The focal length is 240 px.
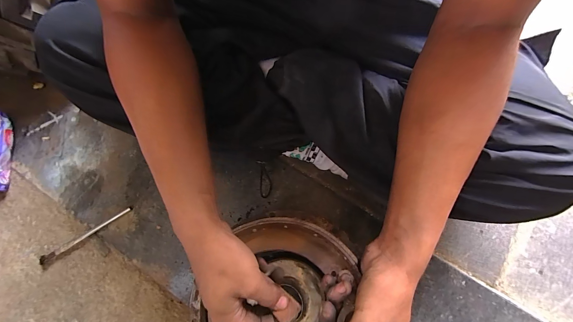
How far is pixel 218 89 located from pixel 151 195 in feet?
0.80

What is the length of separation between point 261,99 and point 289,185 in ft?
0.56

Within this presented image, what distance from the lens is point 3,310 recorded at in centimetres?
40.6

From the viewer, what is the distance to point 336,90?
1.133 feet

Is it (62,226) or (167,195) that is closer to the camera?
(167,195)

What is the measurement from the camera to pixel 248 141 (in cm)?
35.0

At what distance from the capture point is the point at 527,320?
0.38m

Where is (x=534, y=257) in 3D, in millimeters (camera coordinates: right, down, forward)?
(414, 161, 408)

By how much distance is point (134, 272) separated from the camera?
0.42 m

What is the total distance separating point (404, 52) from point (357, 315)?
0.32 meters

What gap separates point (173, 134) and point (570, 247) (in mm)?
639

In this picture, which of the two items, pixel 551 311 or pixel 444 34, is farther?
pixel 551 311

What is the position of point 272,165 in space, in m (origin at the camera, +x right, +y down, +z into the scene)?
(-0.026, 0.008, 0.448)

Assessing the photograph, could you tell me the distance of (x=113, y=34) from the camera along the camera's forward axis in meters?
0.25

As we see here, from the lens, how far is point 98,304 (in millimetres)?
406

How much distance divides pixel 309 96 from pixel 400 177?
0.523 feet

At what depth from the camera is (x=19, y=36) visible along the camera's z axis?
0.40 meters

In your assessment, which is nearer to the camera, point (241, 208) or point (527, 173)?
point (527, 173)

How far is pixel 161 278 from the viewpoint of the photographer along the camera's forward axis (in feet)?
1.37

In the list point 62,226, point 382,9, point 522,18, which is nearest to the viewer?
point 522,18

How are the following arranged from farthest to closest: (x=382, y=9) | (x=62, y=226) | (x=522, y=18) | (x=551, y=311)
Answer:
(x=62, y=226)
(x=551, y=311)
(x=382, y=9)
(x=522, y=18)

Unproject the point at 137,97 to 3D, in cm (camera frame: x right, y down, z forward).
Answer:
(-15.1, -6.5, 24.7)

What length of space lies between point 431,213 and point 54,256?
1.909 ft
